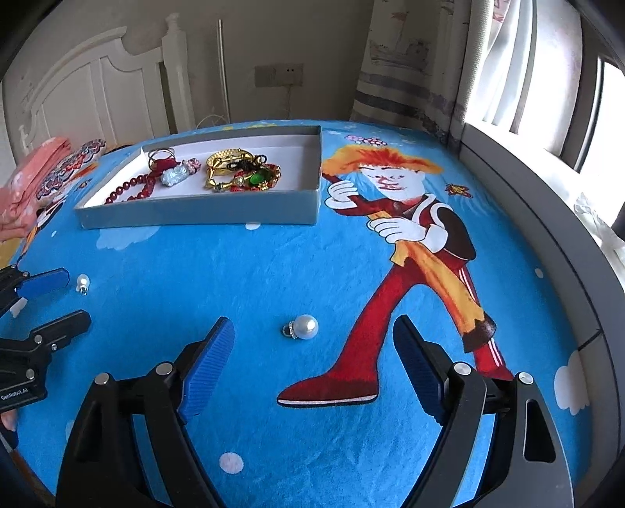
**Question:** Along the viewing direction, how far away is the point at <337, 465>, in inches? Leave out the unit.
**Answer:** 3.3

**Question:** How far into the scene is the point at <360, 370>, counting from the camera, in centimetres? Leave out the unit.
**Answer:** 11.8

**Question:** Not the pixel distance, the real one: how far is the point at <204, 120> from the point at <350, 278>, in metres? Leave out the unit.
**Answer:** 0.964

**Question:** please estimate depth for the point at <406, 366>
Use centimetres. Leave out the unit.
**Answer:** 9.5

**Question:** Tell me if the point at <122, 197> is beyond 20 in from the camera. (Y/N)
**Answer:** N

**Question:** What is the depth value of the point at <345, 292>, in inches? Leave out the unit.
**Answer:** 6.0

